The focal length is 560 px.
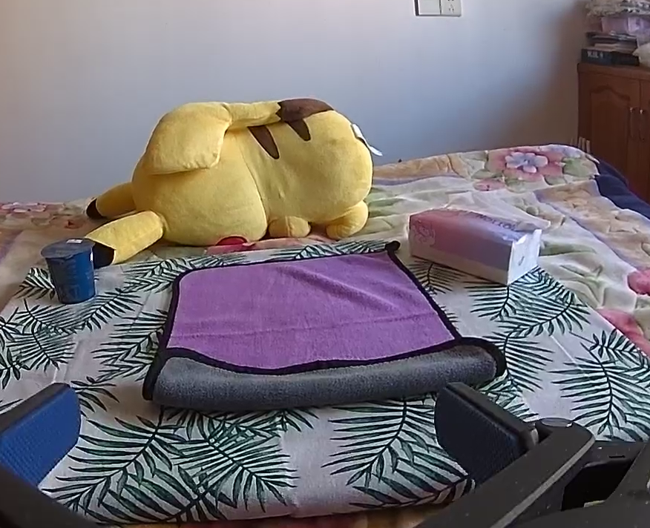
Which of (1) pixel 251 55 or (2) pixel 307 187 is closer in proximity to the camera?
(2) pixel 307 187

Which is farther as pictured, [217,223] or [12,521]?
[217,223]

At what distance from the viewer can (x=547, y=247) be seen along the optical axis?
0.792m

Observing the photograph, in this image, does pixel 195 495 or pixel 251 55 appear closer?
pixel 195 495

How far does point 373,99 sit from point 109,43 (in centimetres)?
92.5

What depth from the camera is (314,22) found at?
5.683ft

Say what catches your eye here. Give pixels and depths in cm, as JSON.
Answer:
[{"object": "purple towel", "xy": [301, 314], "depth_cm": 58.2}, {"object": "leaf-print cloth", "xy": [257, 459], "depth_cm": 36.9}, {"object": "yellow plush toy", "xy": [249, 181], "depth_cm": 83.9}, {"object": "blue cup", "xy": [69, 271], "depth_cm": 60.7}, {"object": "tissue pack", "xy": [475, 244], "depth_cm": 65.5}]

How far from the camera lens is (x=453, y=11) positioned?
5.819ft

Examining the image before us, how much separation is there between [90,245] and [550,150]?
1.020 metres

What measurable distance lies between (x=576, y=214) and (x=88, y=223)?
2.960 feet

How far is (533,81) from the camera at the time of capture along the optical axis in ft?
6.235

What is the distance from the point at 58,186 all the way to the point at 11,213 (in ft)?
3.007

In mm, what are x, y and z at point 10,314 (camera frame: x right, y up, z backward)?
(-374, -61, -582)

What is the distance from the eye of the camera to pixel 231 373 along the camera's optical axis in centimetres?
45.3

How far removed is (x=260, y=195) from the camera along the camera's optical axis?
0.851 metres

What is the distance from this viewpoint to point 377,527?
1.090 ft

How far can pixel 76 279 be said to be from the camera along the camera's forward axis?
2.013 feet

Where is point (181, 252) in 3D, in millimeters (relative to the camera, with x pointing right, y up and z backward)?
(-213, 17, -805)
